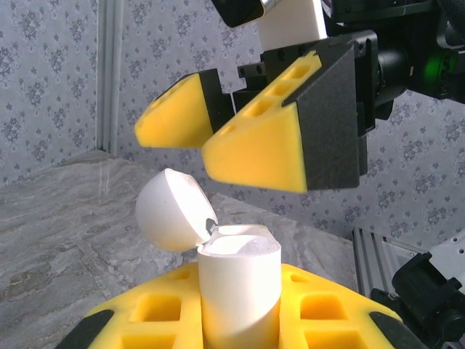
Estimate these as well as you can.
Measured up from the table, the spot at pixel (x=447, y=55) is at 38 cm.
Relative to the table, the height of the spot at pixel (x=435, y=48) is 38 cm.
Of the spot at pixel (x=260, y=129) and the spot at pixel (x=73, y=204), the spot at pixel (x=73, y=204) is lower.
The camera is 36 cm above the table.
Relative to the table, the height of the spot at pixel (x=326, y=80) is 35 cm.
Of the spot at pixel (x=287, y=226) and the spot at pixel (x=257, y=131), the spot at pixel (x=257, y=131) is higher.
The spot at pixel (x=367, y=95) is 35 cm above the table.
